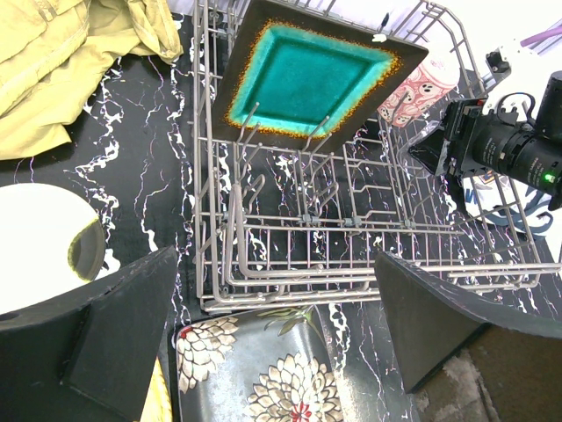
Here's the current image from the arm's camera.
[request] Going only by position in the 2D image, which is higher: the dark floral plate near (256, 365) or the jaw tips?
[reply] The jaw tips
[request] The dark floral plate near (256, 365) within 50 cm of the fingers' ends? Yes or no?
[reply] Yes
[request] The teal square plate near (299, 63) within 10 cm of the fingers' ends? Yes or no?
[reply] No
